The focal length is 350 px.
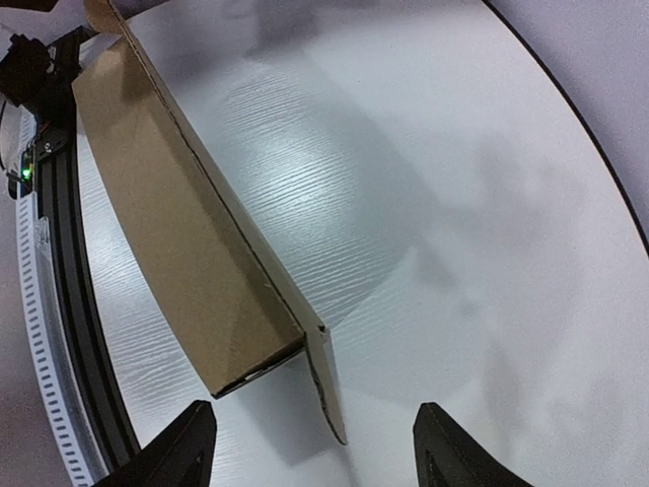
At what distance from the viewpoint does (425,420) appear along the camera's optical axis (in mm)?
86

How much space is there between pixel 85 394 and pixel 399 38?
61.4 cm

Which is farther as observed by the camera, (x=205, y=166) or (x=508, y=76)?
(x=508, y=76)

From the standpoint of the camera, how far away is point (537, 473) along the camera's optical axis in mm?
275

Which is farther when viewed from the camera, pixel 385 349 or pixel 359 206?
pixel 359 206

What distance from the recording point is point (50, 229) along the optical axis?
366 mm

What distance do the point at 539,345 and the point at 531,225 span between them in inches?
5.39

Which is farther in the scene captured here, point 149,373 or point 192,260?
point 149,373

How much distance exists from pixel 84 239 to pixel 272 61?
33.3cm

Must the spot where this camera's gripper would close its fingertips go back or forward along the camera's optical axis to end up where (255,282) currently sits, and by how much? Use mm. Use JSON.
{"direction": "forward", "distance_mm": 62}

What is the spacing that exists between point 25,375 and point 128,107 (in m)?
0.38

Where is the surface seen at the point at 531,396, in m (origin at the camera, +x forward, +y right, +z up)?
(0.300, 0.234, -0.164)

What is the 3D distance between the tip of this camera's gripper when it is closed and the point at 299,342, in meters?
0.06

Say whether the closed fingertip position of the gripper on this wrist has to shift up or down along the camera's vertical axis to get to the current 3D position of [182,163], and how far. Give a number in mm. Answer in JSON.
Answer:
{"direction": "up", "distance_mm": 94}

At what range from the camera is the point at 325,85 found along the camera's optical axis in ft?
1.33

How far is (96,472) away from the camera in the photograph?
0.942 ft

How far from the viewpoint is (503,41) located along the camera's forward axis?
1.411ft

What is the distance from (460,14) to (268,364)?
1.901ft

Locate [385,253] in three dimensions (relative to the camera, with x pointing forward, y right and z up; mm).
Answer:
(346, 71, -9)

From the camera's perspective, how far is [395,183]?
36.6cm

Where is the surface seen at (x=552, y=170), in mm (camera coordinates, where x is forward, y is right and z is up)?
(368, 304, 94)

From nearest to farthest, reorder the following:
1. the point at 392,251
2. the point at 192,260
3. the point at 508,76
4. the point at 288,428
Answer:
the point at 192,260
the point at 288,428
the point at 392,251
the point at 508,76

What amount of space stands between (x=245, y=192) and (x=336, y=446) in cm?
27.9

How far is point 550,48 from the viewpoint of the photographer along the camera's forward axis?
16.23 inches

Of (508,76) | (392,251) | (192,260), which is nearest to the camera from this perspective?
(192,260)

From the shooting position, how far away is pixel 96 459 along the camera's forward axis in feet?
0.96

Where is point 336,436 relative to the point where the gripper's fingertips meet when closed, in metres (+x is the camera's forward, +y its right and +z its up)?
(0.206, 0.020, -0.134)
